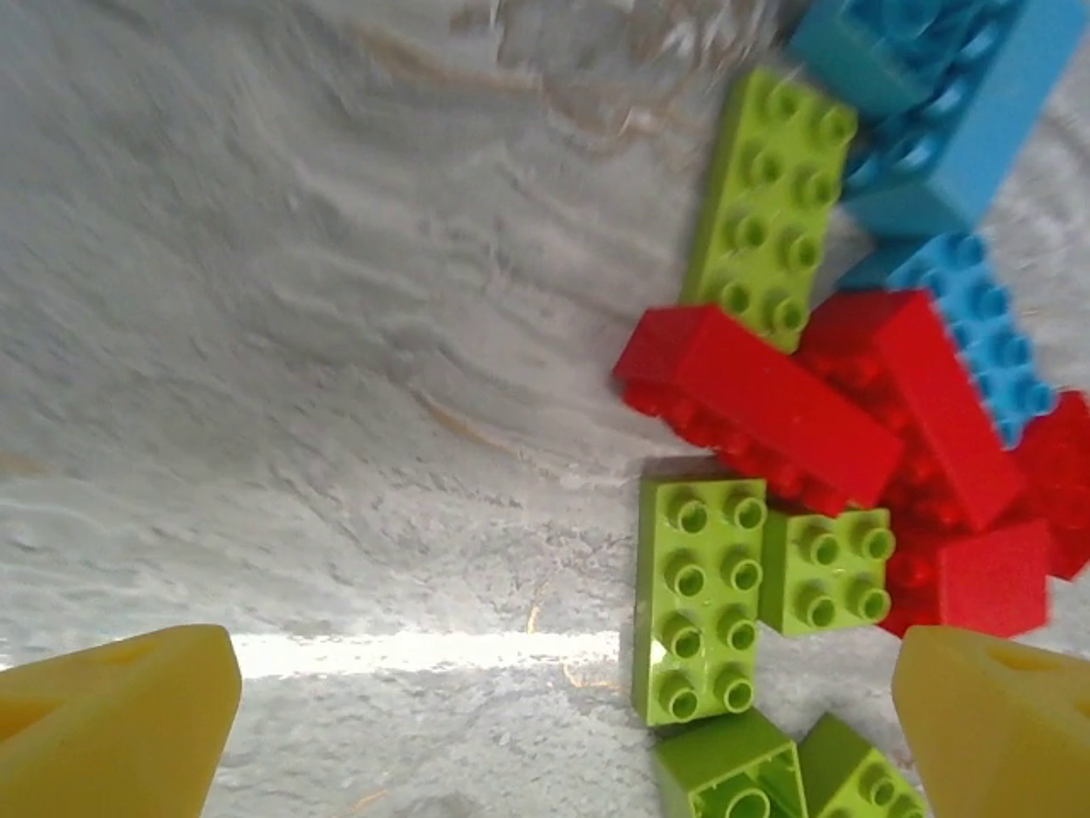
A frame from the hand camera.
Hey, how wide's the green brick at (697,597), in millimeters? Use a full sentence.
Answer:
The physical width of the green brick at (697,597) comes out to 33 mm.
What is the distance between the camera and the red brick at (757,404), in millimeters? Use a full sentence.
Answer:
The z-distance from the camera to the red brick at (757,404) is 145 mm.
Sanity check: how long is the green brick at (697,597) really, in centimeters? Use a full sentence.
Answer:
Lengthwise, the green brick at (697,597) comes in at around 6.1 cm.
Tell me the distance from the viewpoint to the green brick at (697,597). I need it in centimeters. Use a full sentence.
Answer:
From where the picture was taken, the green brick at (697,597) is about 16.5 cm away.
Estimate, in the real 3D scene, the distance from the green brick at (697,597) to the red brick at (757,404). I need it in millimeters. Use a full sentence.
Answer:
Taking depth into account, the green brick at (697,597) and the red brick at (757,404) are 52 mm apart.
